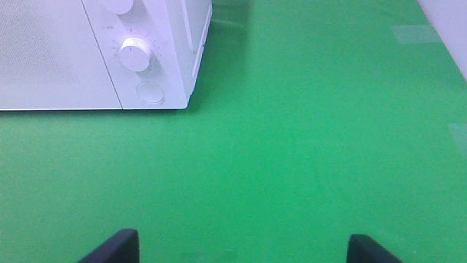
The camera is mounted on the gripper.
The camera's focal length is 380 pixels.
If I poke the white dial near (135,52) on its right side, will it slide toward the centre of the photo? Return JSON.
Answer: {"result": "no"}
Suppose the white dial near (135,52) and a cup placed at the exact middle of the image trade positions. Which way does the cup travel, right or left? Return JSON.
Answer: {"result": "left"}
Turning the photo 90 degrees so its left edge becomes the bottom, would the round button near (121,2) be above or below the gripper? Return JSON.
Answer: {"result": "below"}
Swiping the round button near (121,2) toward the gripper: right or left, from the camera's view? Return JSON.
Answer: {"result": "right"}
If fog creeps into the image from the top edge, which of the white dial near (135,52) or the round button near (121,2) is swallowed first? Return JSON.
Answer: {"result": "the round button"}
